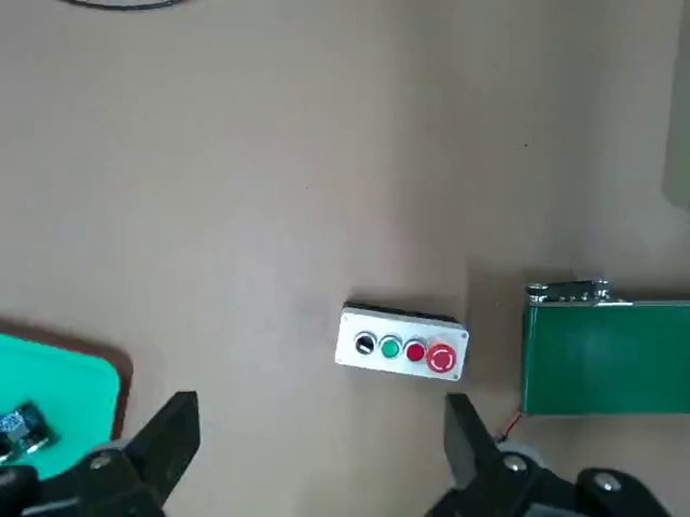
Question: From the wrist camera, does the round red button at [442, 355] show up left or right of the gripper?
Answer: right

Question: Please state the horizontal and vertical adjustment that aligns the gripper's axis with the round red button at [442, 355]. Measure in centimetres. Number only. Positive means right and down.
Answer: [12.4, 11.3]

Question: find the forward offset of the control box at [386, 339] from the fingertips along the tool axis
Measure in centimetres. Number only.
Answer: 38.0

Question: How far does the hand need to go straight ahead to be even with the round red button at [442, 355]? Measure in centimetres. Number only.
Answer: 36.8

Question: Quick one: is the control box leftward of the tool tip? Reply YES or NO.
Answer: NO.

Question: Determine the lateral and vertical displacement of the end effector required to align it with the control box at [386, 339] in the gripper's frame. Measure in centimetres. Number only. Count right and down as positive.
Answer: [5.3, 9.6]

